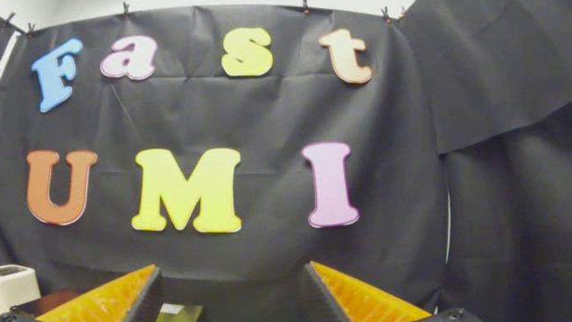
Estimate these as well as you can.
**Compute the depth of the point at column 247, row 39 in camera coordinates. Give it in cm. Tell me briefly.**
Looks like 104.0 centimetres.

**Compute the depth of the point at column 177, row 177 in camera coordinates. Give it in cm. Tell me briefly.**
Looks like 84.6 centimetres.

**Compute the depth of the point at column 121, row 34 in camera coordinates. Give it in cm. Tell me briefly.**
Looks like 94.9 centimetres.

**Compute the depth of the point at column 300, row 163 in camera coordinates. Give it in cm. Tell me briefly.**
Looks like 92.5 centimetres.

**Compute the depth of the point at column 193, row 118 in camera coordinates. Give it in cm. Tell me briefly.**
Looks like 91.7 centimetres.

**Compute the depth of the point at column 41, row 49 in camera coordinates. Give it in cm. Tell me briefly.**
Looks like 83.5 centimetres.

